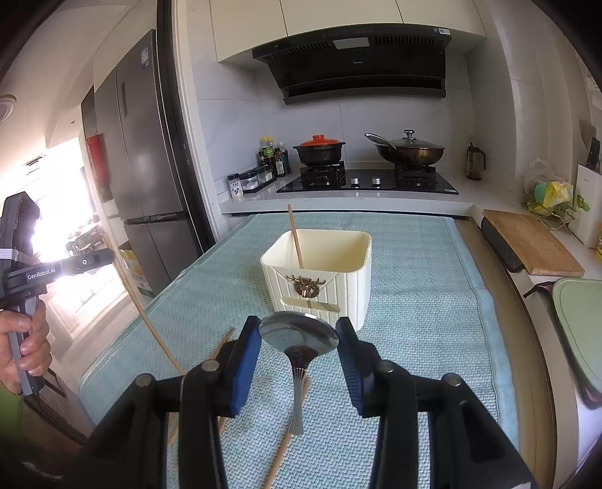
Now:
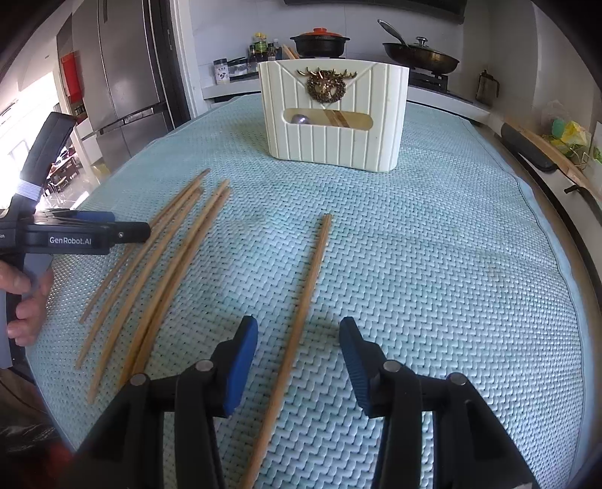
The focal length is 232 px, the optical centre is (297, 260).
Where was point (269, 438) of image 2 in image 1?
[272, 483]
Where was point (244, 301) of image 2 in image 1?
[262, 426]
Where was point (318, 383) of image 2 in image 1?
[295, 463]
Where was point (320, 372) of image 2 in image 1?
[296, 458]
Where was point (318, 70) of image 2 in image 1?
[300, 278]
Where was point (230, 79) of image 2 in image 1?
[244, 193]
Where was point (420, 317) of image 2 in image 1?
[350, 436]
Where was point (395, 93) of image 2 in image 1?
[353, 292]
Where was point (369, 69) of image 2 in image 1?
[333, 277]
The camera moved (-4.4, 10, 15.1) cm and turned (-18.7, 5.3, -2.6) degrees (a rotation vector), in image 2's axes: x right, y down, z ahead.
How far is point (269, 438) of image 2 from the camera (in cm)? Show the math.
In image 1: (272, 483)
Lens distortion: too large to triangulate
Depth by eye: about 8.9 cm
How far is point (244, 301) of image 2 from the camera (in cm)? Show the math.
In image 1: (262, 426)
Lens distortion: too large to triangulate
Depth by eye: about 14.3 cm
